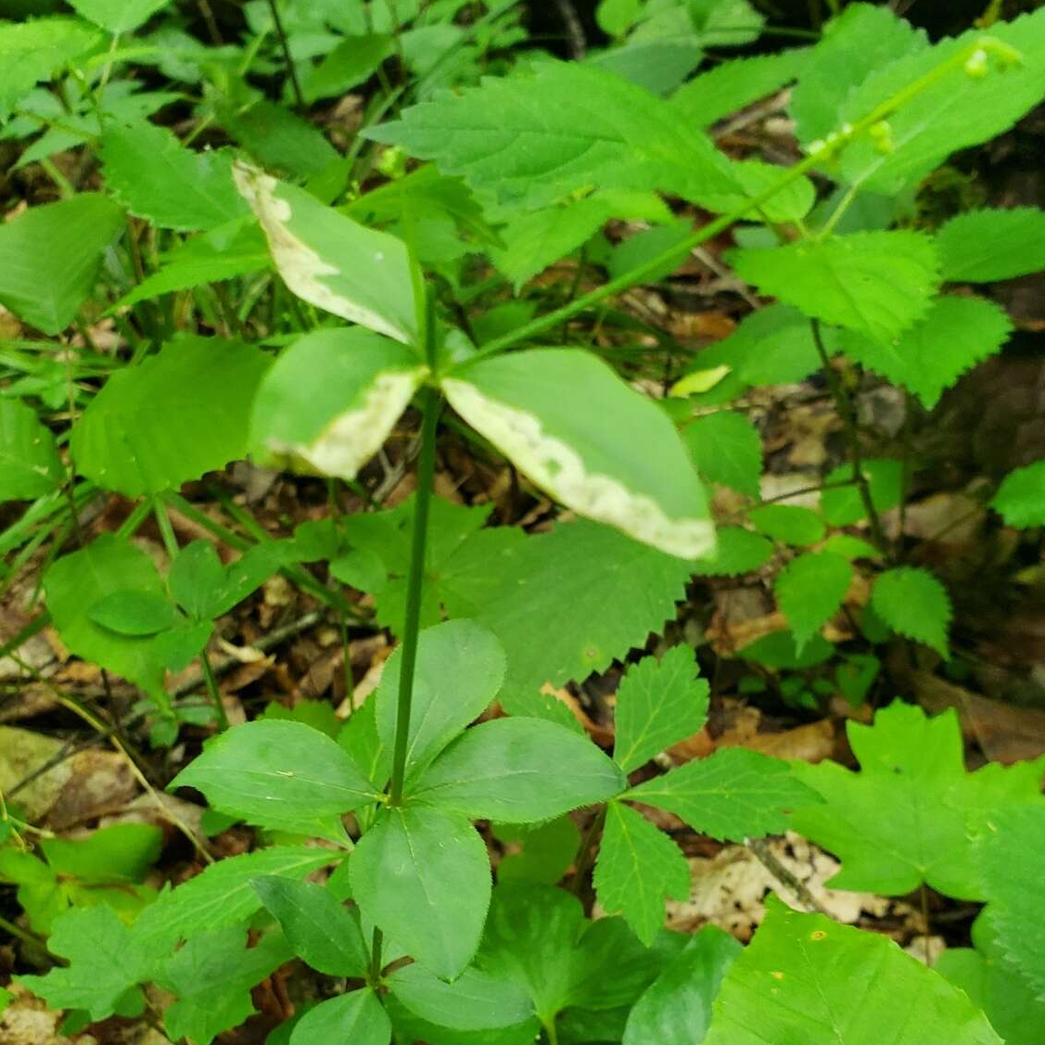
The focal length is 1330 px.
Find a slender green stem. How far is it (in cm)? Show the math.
Pixel: (754, 205)
Edge pixels: (484, 352), (1004, 45)
Span in the image = √((1004 - 484)² + (352 - 45)²) = 604 px
Actual span ≈ 10.3 cm
Depth = focal length × actual span / span in the image = 1330 × 10.3 / 604 = 22.7 cm
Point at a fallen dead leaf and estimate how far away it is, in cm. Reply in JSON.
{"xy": [6, 772], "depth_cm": 45.9}
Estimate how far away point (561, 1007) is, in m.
0.336
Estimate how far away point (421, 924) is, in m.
0.238
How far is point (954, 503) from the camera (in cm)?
57.0
